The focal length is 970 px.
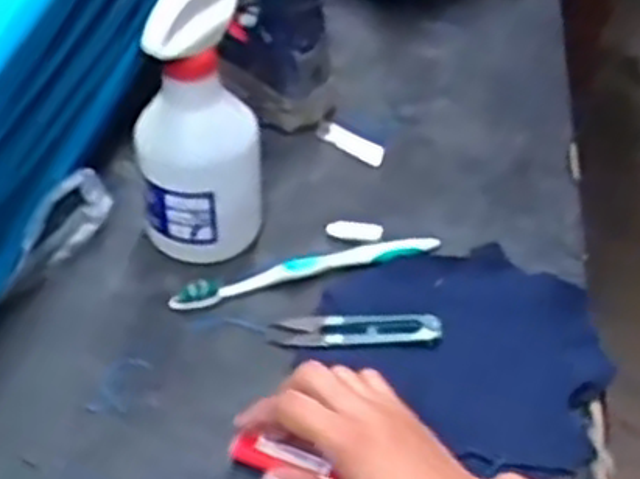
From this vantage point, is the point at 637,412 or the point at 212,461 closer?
the point at 212,461

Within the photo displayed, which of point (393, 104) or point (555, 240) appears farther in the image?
point (393, 104)

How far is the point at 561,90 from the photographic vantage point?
0.81 meters

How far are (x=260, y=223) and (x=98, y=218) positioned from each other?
0.364 feet

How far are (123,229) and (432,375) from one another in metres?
0.23

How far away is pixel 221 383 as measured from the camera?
58.3cm

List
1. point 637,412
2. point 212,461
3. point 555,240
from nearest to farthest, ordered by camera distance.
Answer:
1. point 212,461
2. point 555,240
3. point 637,412

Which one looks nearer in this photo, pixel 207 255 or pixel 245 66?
pixel 207 255

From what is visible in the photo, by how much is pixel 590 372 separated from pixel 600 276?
114.9 cm

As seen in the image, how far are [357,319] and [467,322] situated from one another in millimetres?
68

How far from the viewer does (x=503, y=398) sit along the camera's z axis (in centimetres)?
57.1

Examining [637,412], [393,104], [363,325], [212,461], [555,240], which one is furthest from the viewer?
[637,412]

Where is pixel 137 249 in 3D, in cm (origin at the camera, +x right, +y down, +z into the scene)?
(-12.4, 0.7, 65.9)

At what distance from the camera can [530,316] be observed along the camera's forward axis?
24.17 inches

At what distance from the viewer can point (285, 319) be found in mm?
614

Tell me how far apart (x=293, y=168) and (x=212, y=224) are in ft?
0.36

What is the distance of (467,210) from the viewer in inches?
27.32

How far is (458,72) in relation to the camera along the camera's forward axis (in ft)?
2.65

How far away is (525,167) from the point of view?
73.6 cm

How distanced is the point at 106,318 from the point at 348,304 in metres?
0.15

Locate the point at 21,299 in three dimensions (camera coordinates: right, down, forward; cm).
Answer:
(-19.6, 3.9, 63.4)

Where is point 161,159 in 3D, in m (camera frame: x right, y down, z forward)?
(-0.098, -0.049, 0.594)

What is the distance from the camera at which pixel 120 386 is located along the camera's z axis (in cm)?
58.0
